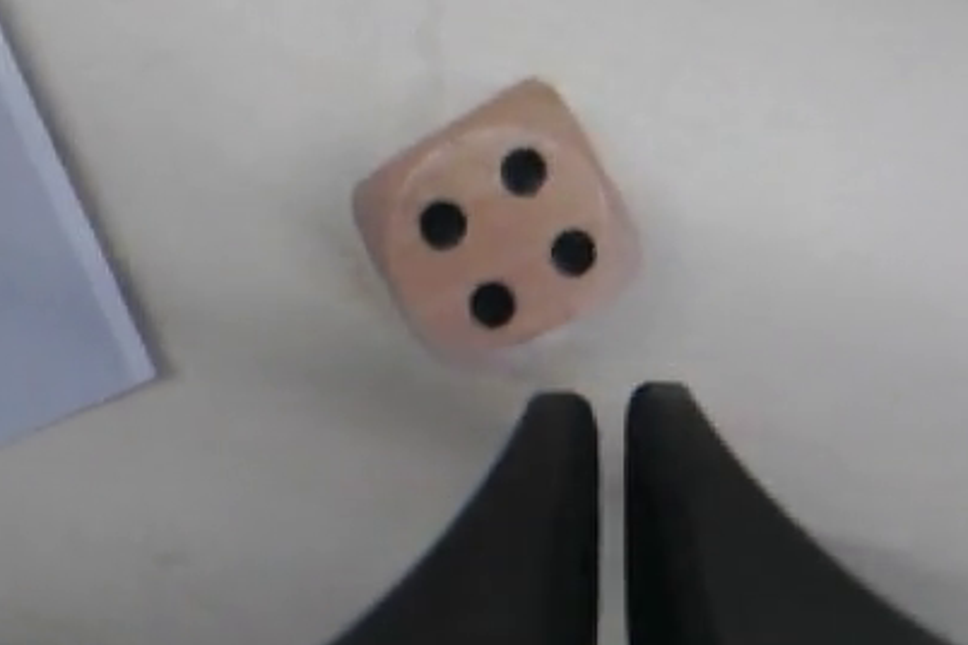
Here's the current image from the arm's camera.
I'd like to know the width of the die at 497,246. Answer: Just about 2.9 cm.
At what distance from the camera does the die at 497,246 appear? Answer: Approximately 14.0 cm.
